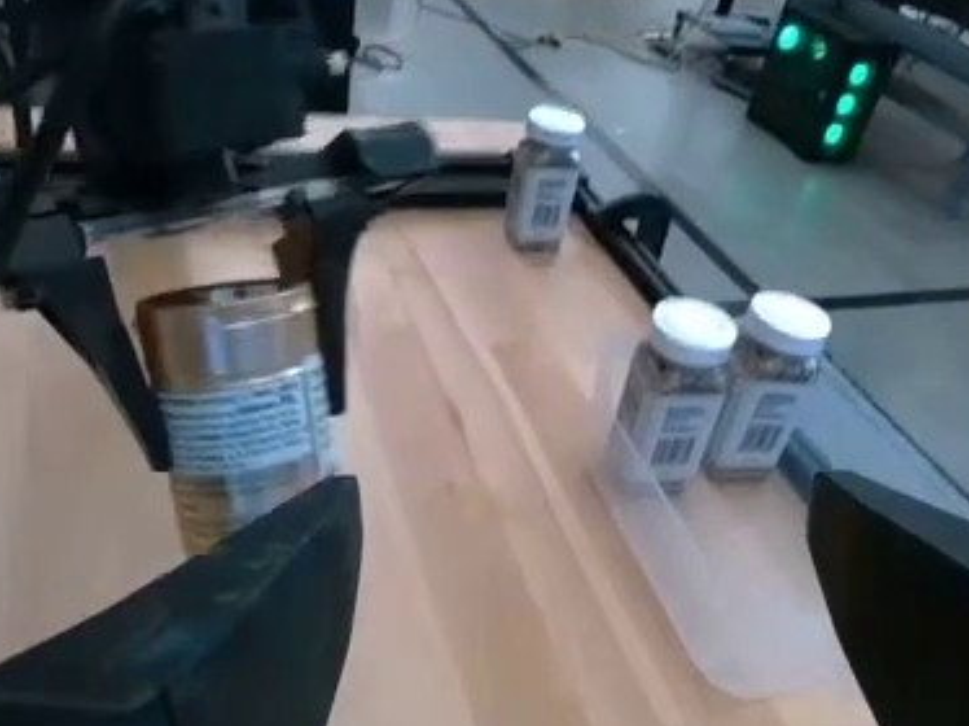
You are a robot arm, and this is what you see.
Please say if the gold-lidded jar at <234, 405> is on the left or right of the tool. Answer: Left
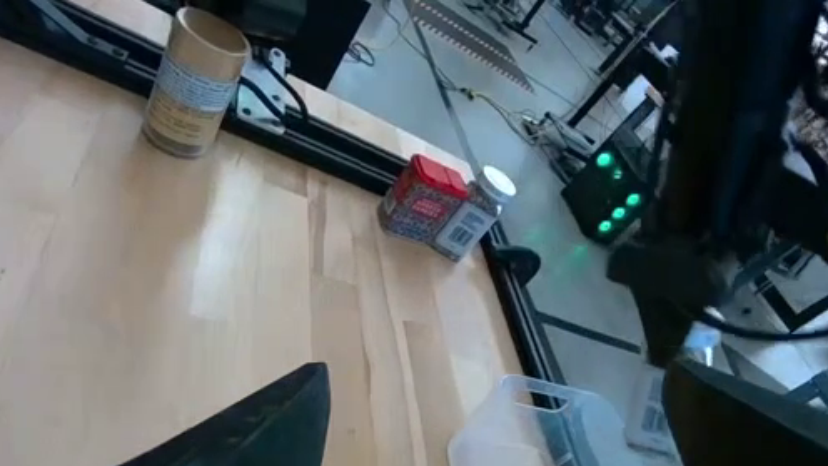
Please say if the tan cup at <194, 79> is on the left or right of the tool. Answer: Left
